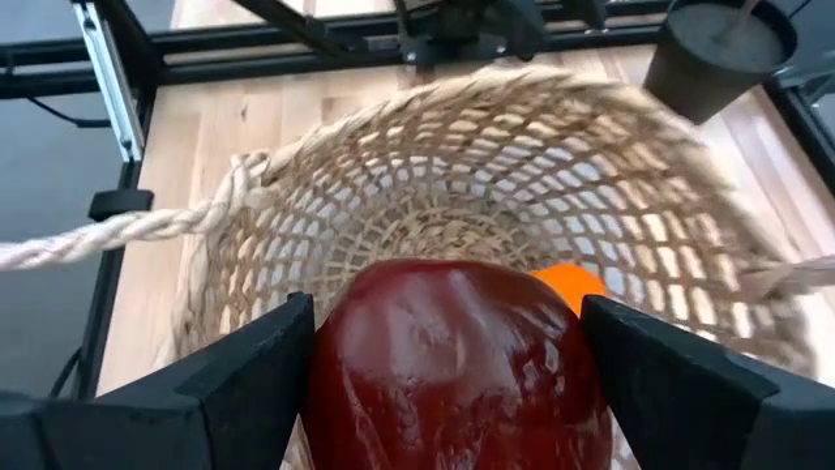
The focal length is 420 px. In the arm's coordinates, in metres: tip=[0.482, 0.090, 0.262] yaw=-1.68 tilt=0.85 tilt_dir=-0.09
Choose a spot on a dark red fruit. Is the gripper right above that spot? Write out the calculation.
Dark red fruit: pixel (455, 359)
Going straight down, the gripper lands at: (455, 310)
Error right in the image ~ -0.002 m
Error up in the image ~ -0.016 m
Image right, in the arm's axes = (cos(yaw), sin(yaw)) = (cos(-1.68), sin(-1.68)) = (-0.109, -0.994)
Image up, in the arm's axes = (-sin(yaw), cos(yaw)) = (0.994, -0.109)
Move = error right * image right + error up * image up = -0.002 * (-0.109, -0.994) + (-0.016) * (0.994, -0.109) = (-0.016, 0.004) m
New position = tip + move = (0.482, 0.090) + (-0.016, 0.004) = (0.466, 0.094) m
Length of the move = sqrt((-0.016)**2 + 0.004**2) = 0.016 m
Lined up (within 0.02 m)? 0.016 < 0.02, so yes
